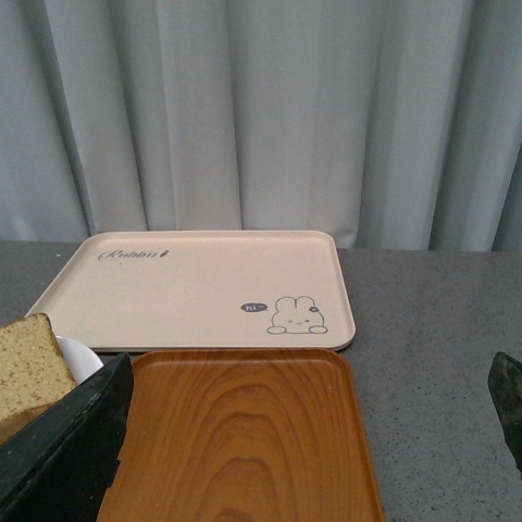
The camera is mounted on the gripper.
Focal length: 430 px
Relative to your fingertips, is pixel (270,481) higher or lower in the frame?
lower
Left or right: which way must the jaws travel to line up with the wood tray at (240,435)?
left
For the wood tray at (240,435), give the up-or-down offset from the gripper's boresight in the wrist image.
0.24 meters down
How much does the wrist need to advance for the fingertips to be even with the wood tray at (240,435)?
0.17 meters
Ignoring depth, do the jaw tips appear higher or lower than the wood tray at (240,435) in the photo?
higher
